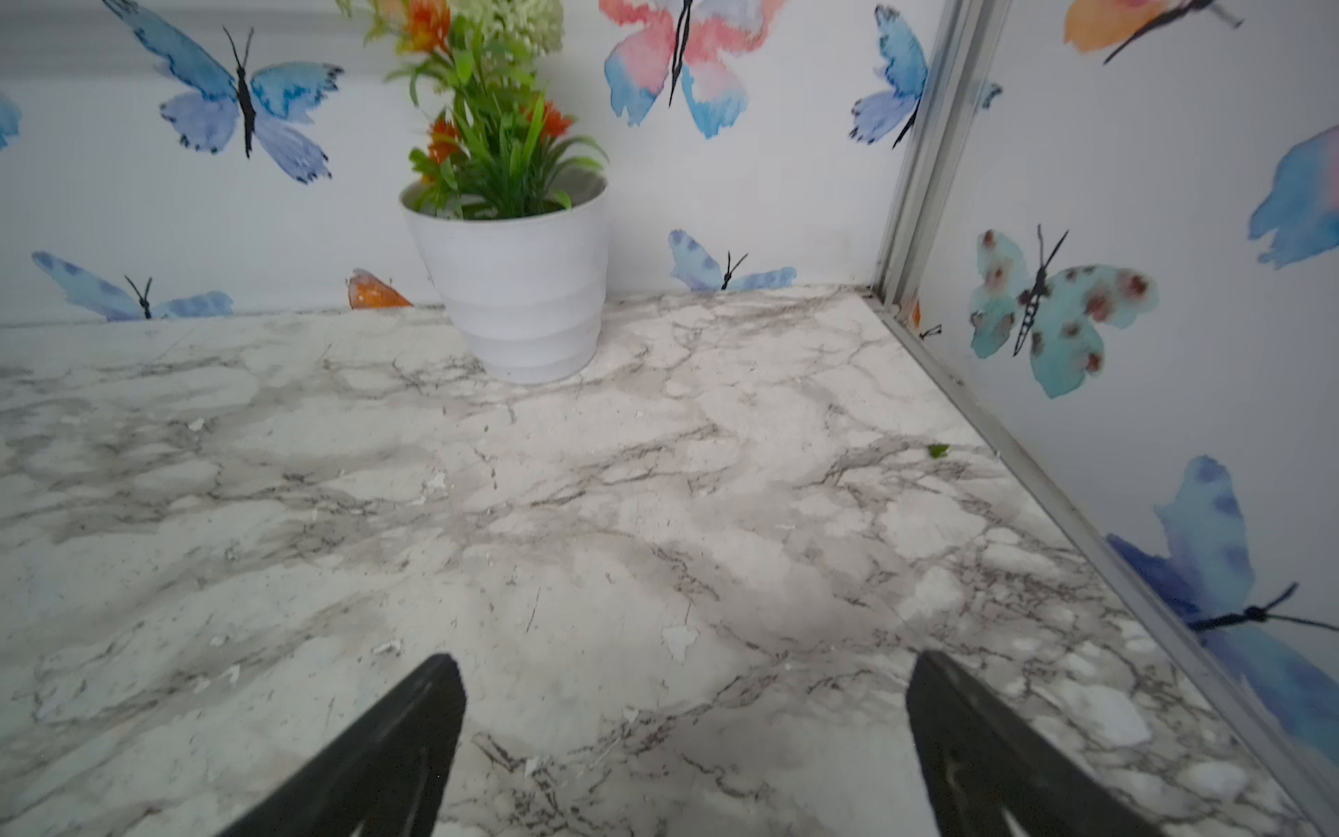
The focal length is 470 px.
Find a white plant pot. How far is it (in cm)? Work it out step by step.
Location: (521, 291)
Opposite edges: (433, 285), (607, 279)
Span in the image = sqrt((607 - 433)^2 + (285 - 279)^2) = 174 px
Physical span ≈ 10.9 cm
Depth = focal length * physical span / span in the image = 470 * 10.9 / 174 = 29.4 cm
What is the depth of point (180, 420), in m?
0.311
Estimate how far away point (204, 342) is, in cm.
38.2
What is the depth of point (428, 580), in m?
0.229
